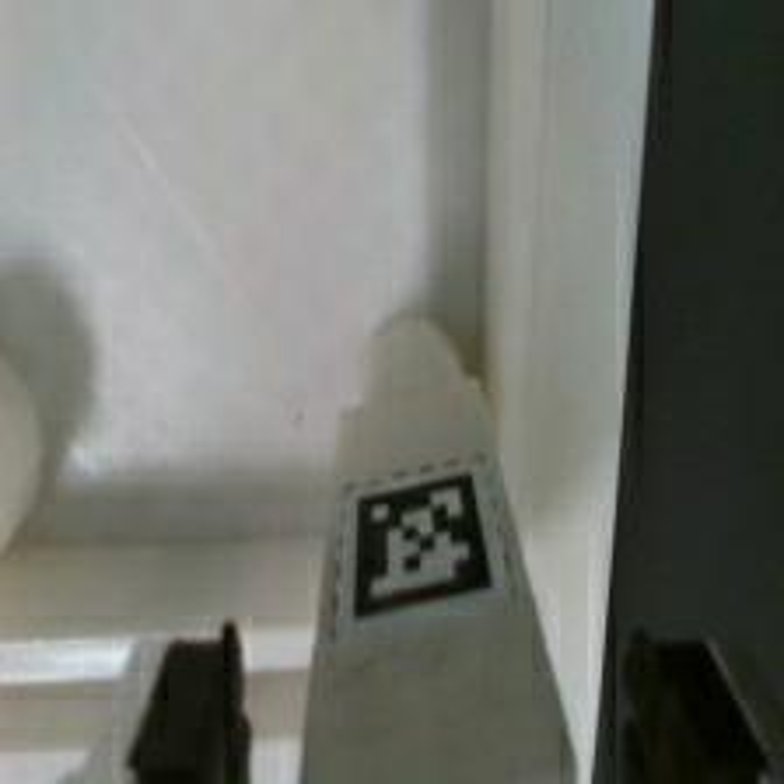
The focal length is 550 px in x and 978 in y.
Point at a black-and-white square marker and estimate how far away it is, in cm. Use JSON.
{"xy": [418, 540], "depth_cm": 9.2}
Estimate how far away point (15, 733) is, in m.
0.145
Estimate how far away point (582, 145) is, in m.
0.114
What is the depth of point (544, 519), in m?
0.130
